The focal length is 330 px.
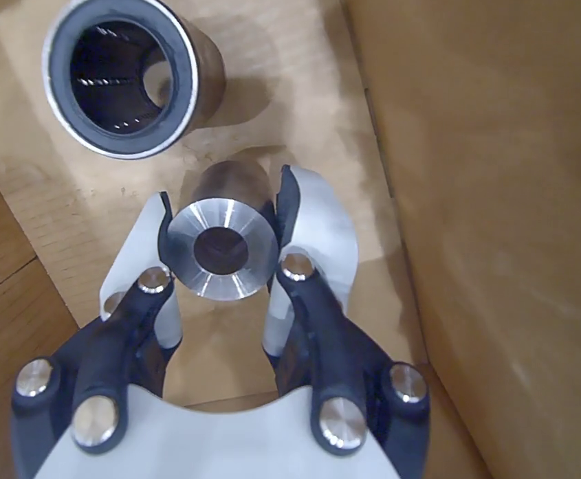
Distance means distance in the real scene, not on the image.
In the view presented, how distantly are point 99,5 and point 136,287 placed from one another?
0.082 meters

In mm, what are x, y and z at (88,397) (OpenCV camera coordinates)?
(-39, 31, 61)

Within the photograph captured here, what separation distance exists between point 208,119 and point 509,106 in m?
0.129

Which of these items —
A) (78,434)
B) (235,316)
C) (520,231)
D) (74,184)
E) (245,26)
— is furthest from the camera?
(235,316)

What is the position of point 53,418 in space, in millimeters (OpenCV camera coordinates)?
(-49, 38, 64)

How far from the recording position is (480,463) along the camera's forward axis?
0.173 meters

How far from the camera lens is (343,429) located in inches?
2.46

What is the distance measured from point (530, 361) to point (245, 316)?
5.77 inches

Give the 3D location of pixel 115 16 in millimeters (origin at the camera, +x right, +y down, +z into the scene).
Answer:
(-50, -64, 79)

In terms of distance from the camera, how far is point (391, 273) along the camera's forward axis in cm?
19.9

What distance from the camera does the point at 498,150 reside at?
0.076 m

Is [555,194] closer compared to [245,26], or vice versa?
[555,194]

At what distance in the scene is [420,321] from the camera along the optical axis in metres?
0.215

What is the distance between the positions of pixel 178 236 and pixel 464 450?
0.177 meters

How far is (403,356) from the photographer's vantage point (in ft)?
0.742

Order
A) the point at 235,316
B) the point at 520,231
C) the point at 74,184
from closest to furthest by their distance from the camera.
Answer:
the point at 520,231 → the point at 74,184 → the point at 235,316

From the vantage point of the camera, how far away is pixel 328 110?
6.27 inches

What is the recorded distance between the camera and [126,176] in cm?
16.8

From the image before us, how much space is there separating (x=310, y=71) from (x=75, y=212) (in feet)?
0.503

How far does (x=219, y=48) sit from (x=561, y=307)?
15.4 centimetres

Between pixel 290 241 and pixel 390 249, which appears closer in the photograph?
pixel 290 241

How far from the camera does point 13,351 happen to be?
0.528 feet

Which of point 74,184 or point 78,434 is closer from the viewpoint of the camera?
point 78,434
